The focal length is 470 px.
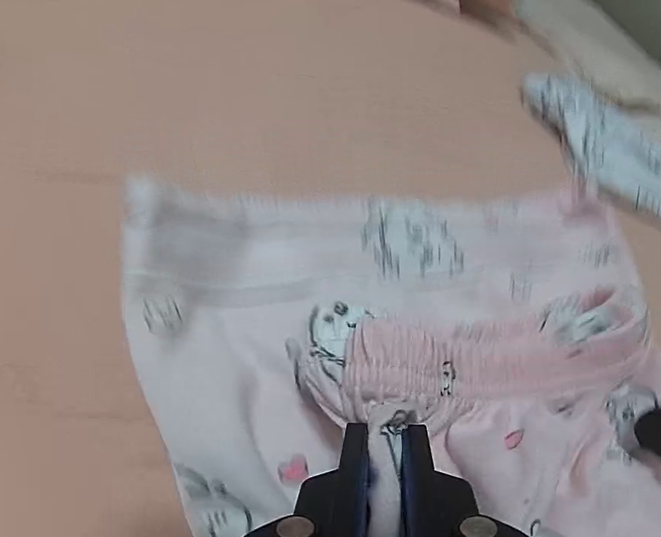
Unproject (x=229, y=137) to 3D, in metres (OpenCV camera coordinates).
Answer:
(-0.053, -0.067, 0.229)

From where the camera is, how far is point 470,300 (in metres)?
0.187

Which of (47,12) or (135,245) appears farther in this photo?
(47,12)

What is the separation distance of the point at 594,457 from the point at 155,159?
0.223 metres

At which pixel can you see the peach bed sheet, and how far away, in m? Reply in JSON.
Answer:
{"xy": [239, 87], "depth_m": 0.266}

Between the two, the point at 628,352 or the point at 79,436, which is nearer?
the point at 79,436

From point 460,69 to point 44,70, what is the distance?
36.0cm

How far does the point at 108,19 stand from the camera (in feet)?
0.937

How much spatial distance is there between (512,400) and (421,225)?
93 millimetres

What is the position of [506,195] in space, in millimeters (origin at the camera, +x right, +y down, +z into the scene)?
(112, -49, 283)

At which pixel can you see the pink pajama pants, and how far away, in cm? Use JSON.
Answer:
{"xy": [254, 404], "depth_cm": 14.2}

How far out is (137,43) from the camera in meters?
0.271

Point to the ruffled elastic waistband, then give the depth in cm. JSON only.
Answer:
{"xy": [451, 366], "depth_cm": 15.8}

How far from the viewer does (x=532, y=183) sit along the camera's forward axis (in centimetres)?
31.0

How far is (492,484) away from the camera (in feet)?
0.423

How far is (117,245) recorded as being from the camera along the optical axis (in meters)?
0.165

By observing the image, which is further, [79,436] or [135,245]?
[135,245]

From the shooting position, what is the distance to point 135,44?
27.0 cm

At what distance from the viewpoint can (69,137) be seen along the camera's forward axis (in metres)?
0.197

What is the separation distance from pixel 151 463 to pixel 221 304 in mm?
62
